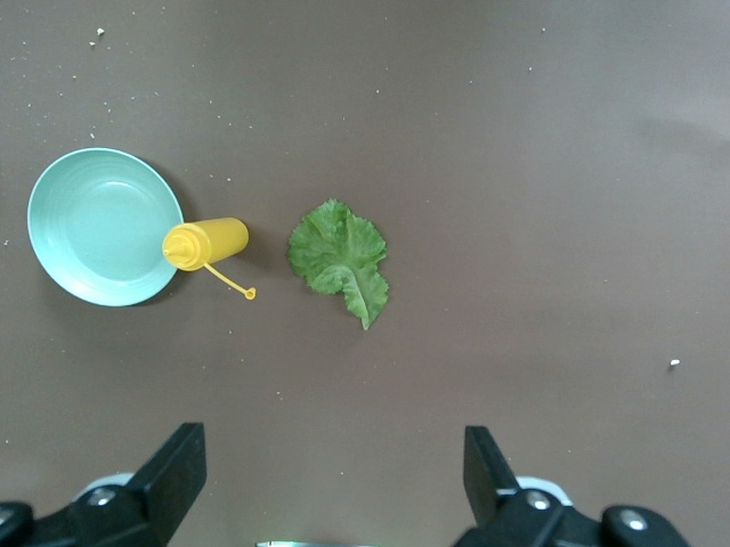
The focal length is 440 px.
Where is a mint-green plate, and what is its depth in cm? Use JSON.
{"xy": [103, 210], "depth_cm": 56.4}
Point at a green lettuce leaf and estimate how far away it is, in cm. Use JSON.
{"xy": [335, 245], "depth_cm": 56.5}
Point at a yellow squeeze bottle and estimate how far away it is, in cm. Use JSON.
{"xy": [194, 245], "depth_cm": 42.7}
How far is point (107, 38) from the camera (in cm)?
53.0
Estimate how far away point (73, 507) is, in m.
0.102
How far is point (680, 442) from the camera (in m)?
0.620
